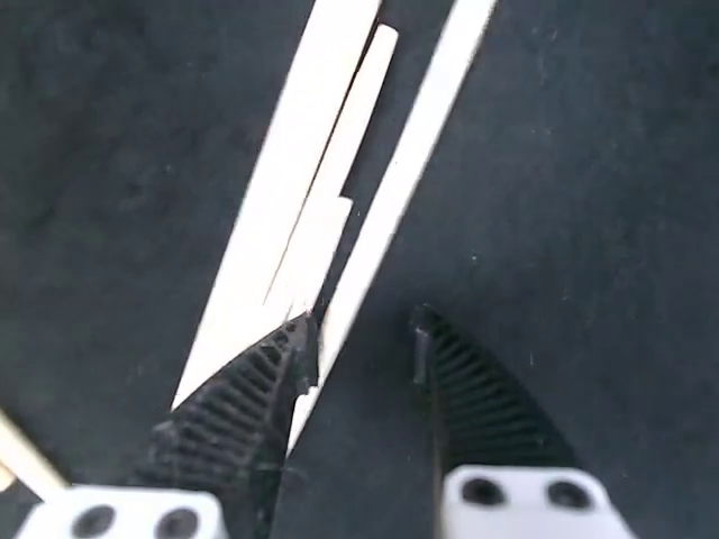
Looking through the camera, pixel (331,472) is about 13.8 centimeters away.
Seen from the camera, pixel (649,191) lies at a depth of 11.6 centimeters.
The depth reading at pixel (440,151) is 10.9 centimeters.
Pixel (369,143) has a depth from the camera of 10.7 centimeters.
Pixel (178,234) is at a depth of 11.2 centimeters.
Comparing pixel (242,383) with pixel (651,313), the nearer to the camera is pixel (242,383).
